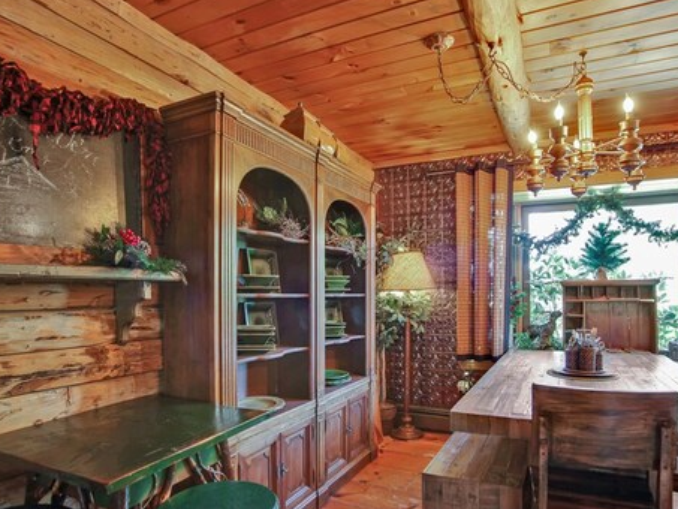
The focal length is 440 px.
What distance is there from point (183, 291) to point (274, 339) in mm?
610

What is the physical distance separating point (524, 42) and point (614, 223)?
2.10m

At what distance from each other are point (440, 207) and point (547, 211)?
3.70 feet

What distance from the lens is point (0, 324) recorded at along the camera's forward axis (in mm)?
1548

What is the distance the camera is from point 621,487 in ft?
5.50

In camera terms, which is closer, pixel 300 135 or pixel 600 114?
pixel 300 135

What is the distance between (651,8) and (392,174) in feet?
8.46

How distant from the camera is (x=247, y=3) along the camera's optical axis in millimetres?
2121

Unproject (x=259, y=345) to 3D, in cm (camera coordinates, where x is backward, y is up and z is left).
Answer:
(-234, -48, 42)

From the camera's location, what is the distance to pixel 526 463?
2032 mm

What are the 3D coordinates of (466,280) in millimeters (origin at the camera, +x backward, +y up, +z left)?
(-3916, -241, -1158)

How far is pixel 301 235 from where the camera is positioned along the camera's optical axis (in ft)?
8.71

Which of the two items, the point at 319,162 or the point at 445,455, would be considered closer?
the point at 445,455

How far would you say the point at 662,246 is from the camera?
3779 millimetres

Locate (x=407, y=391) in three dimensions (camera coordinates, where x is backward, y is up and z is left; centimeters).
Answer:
(-389, -124, -63)

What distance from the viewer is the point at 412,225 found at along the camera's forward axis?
4.26m

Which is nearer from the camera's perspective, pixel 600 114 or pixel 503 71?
pixel 503 71

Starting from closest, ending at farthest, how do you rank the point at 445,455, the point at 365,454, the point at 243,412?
the point at 243,412, the point at 445,455, the point at 365,454

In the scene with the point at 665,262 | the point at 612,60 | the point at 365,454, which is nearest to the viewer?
the point at 612,60

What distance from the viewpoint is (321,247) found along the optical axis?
2.74m

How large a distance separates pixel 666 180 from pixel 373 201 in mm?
2403

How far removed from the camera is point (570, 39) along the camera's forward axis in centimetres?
233

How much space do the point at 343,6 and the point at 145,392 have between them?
201cm
